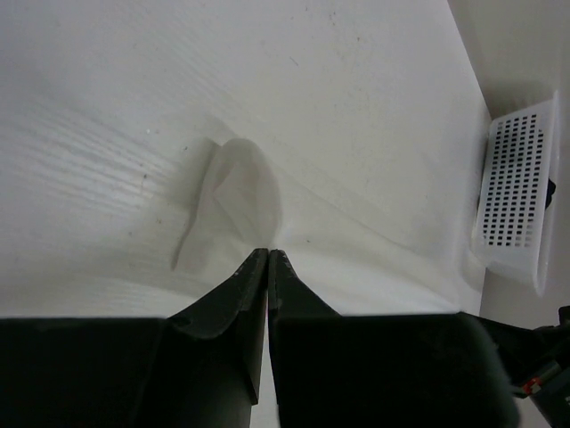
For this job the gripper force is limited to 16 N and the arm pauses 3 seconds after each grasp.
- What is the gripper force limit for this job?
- 16 N
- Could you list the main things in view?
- pale cloth, pale surface, white perforated basket, black gripper
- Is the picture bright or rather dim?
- rather dim
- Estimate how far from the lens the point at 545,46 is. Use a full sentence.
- By my estimate, the point at 545,46 is 537 millimeters from the camera.
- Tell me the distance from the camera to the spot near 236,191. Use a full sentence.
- The distance between the lens and the spot near 236,191 is 221 millimeters.
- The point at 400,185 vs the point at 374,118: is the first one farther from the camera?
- yes
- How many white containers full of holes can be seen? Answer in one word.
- One
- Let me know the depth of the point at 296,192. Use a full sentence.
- The point at 296,192 has a depth from the camera of 263 millimeters.
